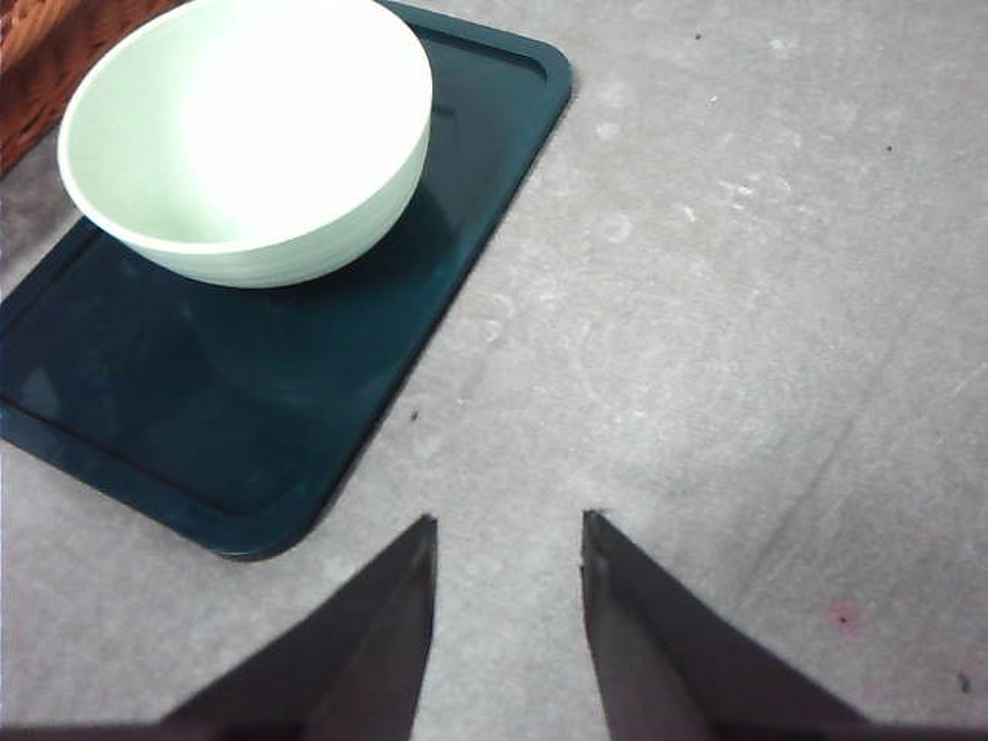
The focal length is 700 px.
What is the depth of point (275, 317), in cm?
27.8
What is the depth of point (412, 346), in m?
0.27
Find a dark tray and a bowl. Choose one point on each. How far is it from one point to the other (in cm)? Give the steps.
Dark tray: at (218, 408), depth ≈ 26.0 cm
Bowl: at (244, 139), depth ≈ 29.6 cm
Difference in the image plane ≈ 11.1 cm
Depth difference = 29.6 - 26.0 = 3.6 cm
Total distance = √(difference in the image plane² + depth difference²) = √(11.1² + 3.6²) = 11.7 cm
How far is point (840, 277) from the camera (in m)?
0.28
